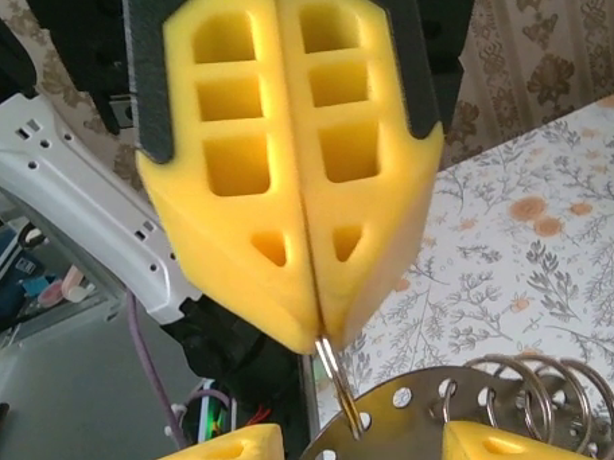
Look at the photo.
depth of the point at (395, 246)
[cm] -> Estimated at 8.8 cm.
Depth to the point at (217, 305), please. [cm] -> Roughly 44.4 cm.
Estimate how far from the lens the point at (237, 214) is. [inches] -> The camera is 3.3 in from the point at (237, 214).
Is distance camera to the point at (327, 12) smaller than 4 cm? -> no
